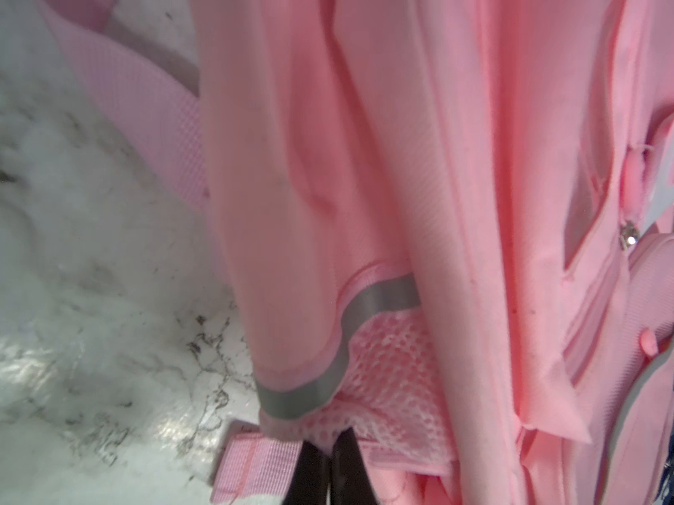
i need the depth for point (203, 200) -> 0.094 m
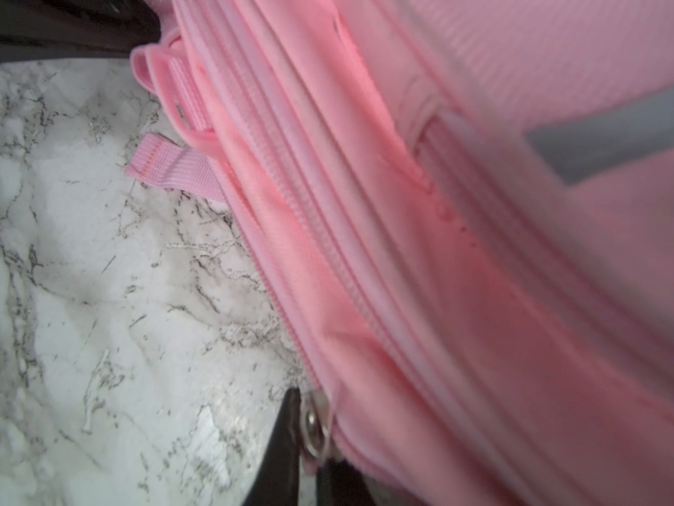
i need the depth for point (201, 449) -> 0.108 m
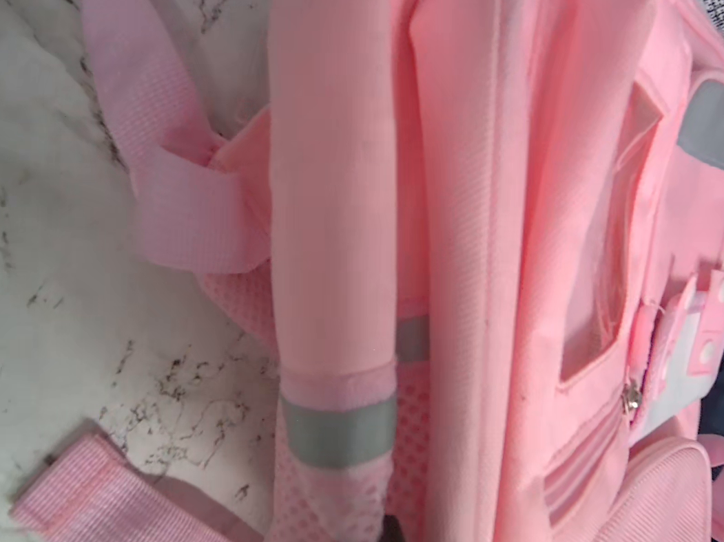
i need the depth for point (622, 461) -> 0.202 m
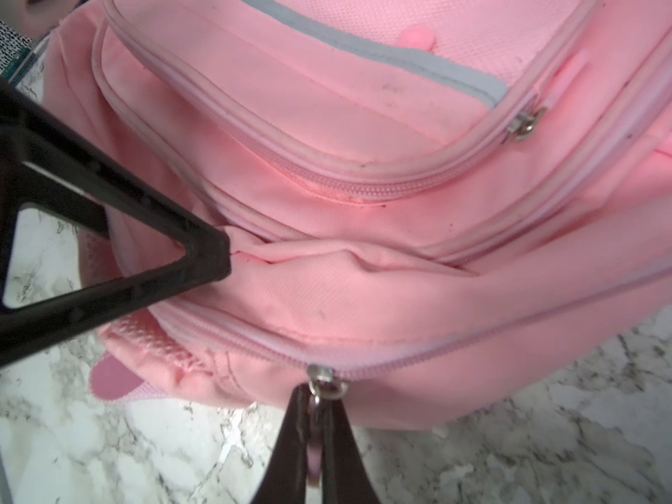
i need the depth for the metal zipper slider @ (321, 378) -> 0.093 m
